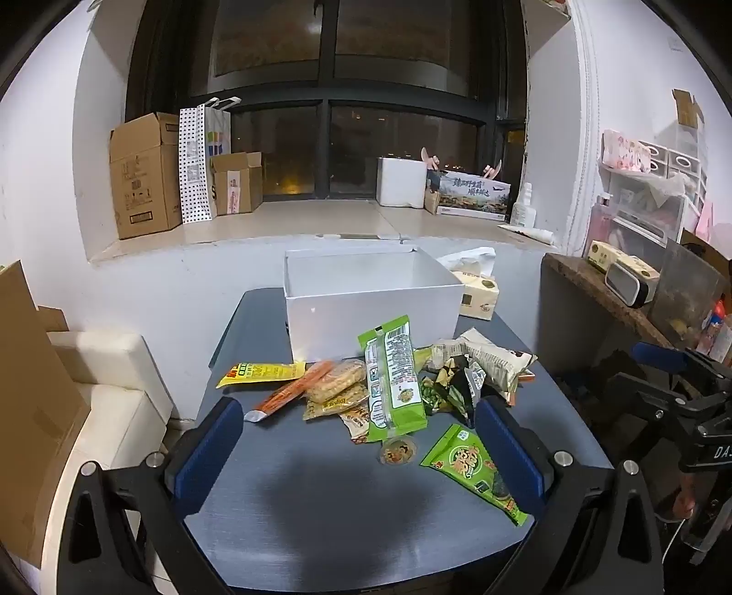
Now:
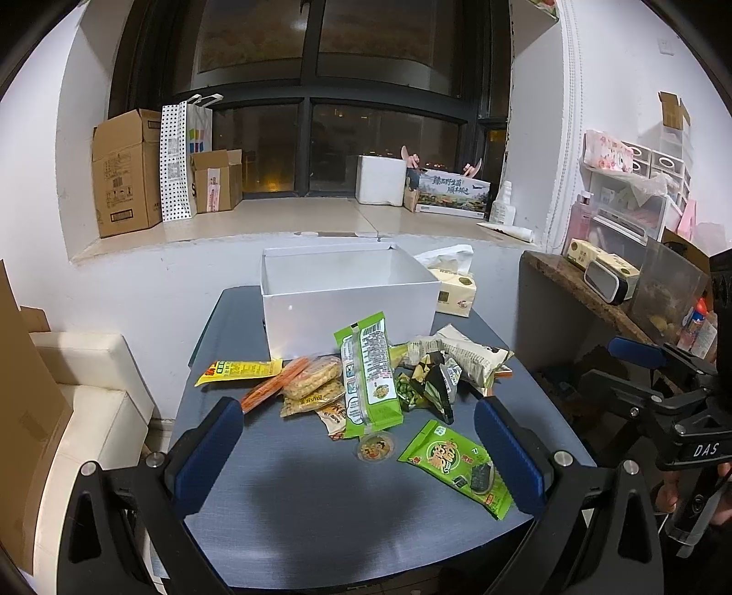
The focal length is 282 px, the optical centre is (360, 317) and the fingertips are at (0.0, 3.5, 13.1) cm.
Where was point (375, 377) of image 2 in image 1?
[399, 381]
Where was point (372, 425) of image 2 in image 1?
[396, 429]
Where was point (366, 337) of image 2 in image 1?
[391, 340]
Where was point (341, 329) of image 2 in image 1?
[365, 332]
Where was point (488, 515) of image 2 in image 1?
[508, 521]
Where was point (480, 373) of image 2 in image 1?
[504, 377]
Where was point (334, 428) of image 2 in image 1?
[357, 432]
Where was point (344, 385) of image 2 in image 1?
[368, 388]
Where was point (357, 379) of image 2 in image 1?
[381, 382]
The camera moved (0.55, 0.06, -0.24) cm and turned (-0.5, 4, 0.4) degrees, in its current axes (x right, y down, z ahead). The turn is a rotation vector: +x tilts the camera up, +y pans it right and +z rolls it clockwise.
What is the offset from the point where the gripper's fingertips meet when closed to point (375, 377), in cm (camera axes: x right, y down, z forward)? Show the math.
In image 1: (399, 381)
Lens distortion: small
Corrected for the turn = (399, 381) rotated by (0.5, -4, -0.4) degrees = (379, 378)
Parallax in x = 379 - 375 = 4 px, too small to triangulate
Depth: about 32.1 cm
Right of the camera: about 1.7 cm
Down from the camera: about 7.0 cm
From the fingertips = (right, down, depth) - fingertips = (1.7, 7.0, 32.1) - (0.0, 3.5, 13.1) = (1.7, 3.5, 19.0) cm
Would the fingertips close on that exact spot? no
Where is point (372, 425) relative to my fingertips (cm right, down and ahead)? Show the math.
In image 1: (396, 429)
Lens distortion: small
Corrected for the turn = (396, 429) rotated by (0.5, -4, -0.4) degrees = (377, 425)
Parallax in x = 377 - 372 = 5 px, too small to triangulate
Depth: about 29.9 cm
Right of the camera: about 1.3 cm
Down from the camera: about 12.1 cm
From the fingertips = (right, down, depth) - fingertips = (1.3, 12.1, 29.9) - (0.0, 3.5, 13.1) = (1.3, 8.6, 16.8) cm
Would the fingertips close on that exact spot? no
